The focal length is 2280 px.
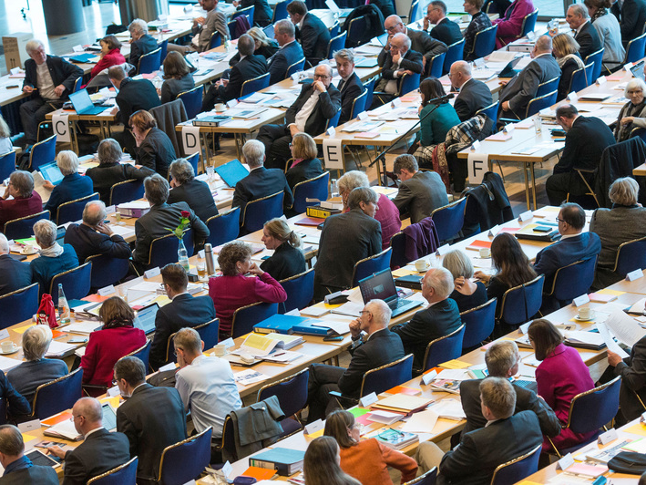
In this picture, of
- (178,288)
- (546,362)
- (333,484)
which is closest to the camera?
(333,484)

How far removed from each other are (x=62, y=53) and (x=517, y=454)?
29477 millimetres

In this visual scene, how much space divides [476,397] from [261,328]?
3488 mm

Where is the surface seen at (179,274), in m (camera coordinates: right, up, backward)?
(-0.94, -0.21, -15.04)

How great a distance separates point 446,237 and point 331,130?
15.2 feet

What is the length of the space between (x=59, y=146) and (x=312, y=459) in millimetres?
20868

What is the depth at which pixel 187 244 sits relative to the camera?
1918 centimetres

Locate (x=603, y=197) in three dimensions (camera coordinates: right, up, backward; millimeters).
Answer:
(2483, 399, -20119)

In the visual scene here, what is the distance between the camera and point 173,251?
18897mm

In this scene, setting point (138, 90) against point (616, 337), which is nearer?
point (616, 337)

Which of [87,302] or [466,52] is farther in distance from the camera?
[466,52]

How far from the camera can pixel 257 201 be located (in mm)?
20137

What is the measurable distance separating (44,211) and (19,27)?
82.2 feet

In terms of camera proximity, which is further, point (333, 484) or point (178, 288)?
point (178, 288)

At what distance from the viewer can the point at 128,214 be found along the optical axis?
20.3 m

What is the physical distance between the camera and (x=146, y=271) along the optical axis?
716 inches

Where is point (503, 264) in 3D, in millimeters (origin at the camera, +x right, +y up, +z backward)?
(1228, -152, -15490)

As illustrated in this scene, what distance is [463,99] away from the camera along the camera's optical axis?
23.3 metres

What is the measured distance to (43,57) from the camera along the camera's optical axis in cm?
2937

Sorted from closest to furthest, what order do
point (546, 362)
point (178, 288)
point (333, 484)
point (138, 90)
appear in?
point (333, 484), point (546, 362), point (178, 288), point (138, 90)

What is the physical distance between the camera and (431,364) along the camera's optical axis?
1406 centimetres

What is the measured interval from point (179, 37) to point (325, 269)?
1848cm

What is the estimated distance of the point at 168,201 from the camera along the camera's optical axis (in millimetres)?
19962
